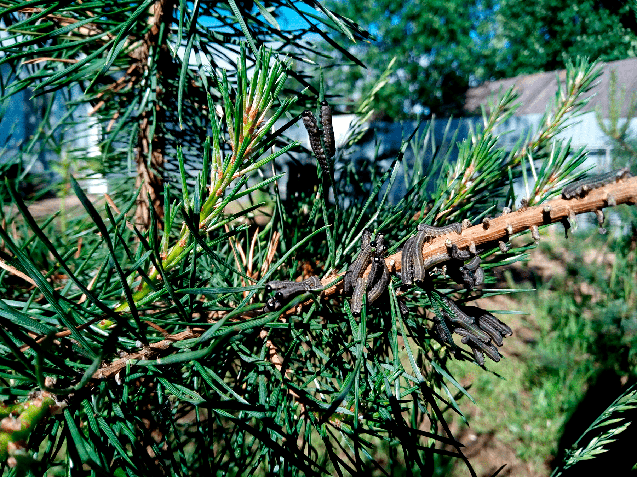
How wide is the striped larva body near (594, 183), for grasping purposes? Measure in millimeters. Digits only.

3

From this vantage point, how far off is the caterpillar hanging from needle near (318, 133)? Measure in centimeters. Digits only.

16.5

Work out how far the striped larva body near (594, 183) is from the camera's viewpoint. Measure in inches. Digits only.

5.6

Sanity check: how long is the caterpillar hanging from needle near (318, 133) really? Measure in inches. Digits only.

0.9

